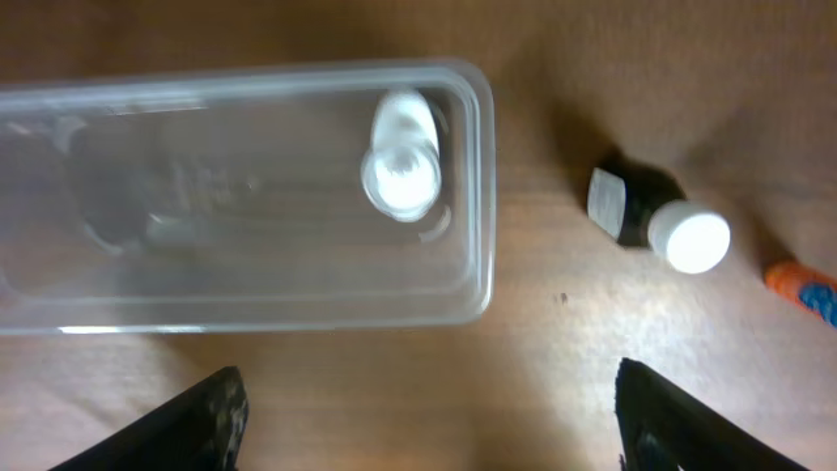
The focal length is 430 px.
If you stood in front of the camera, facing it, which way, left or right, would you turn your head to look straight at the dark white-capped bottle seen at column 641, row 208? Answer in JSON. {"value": "left"}
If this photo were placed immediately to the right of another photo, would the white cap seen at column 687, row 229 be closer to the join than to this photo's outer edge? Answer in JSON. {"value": "no"}
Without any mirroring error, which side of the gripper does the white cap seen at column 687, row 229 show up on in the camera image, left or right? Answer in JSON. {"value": "right"}
